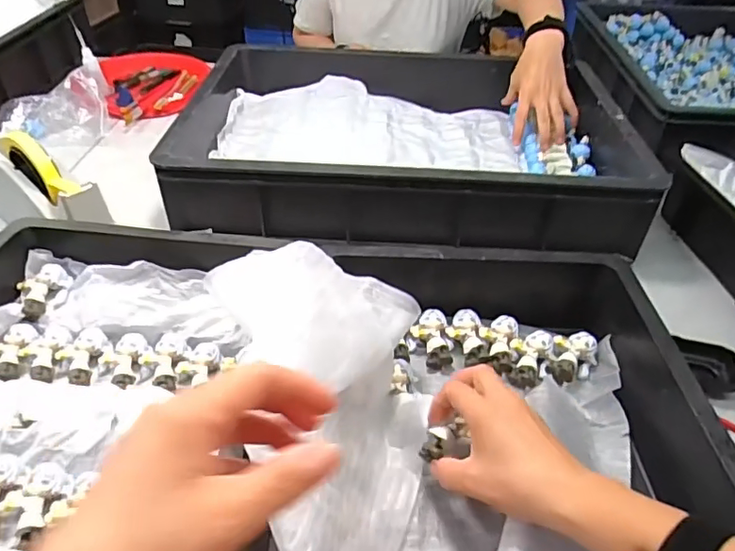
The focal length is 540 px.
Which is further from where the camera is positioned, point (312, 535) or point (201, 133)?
point (201, 133)

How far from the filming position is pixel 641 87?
781mm

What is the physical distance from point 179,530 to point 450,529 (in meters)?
0.281

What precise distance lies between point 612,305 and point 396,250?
211 mm

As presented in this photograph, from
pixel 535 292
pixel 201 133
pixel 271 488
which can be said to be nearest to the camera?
pixel 271 488

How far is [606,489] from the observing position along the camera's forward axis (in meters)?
0.323

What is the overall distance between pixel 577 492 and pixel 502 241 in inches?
13.93

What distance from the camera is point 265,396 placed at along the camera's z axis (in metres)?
0.225

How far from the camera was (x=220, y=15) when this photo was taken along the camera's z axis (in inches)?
83.20

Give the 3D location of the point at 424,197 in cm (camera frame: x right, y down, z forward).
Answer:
(6.4, -8.7, 60.3)

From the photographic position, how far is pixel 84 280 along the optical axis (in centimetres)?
52.4

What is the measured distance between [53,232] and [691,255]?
28.11 inches

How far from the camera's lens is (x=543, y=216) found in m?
0.610

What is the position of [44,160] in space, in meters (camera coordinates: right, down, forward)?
(-0.358, -0.127, 0.597)

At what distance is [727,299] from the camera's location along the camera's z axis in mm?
596

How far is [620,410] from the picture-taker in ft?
1.526

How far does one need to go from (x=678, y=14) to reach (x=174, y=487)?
129.0 centimetres

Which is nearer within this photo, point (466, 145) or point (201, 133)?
point (201, 133)

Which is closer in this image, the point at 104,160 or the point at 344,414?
the point at 344,414

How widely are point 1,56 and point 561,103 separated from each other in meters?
0.832

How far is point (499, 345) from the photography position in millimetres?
524

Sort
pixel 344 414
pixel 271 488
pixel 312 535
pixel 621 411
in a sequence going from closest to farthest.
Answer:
pixel 271 488 < pixel 312 535 < pixel 344 414 < pixel 621 411

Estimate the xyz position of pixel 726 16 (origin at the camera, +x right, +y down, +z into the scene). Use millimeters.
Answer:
(682, -491, 1021)
